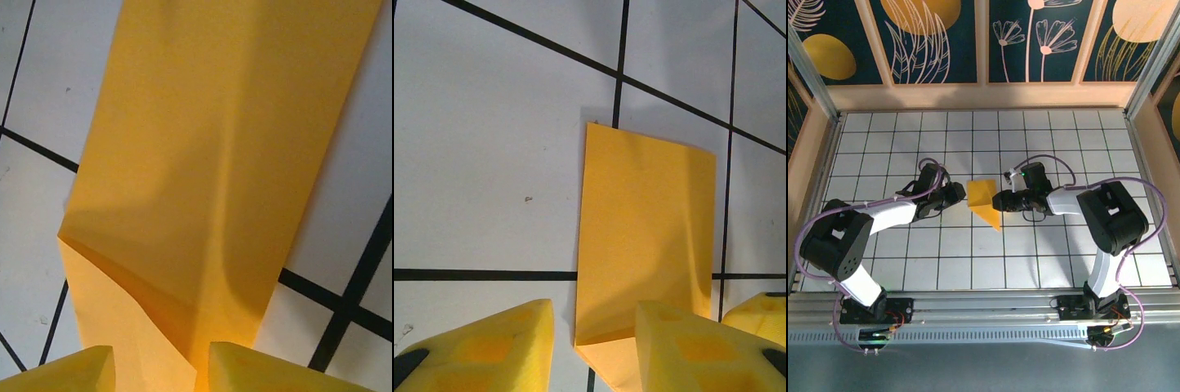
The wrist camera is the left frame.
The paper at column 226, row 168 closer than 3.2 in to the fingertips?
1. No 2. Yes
2
